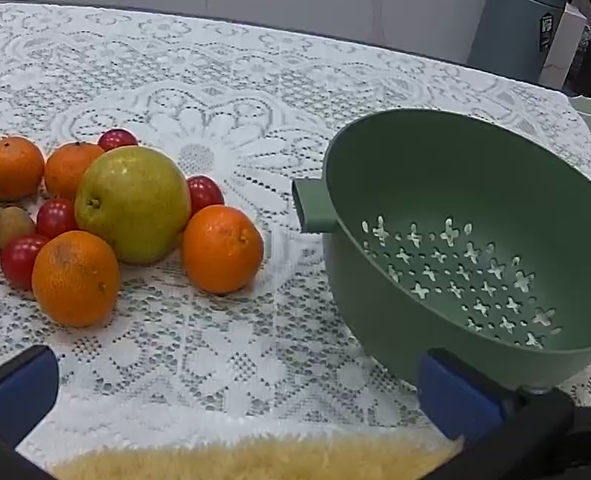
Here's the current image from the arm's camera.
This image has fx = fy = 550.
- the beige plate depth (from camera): not in this picture
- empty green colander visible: yes
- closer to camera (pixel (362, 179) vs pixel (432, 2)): pixel (362, 179)
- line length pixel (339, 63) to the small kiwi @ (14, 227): 40.7 cm
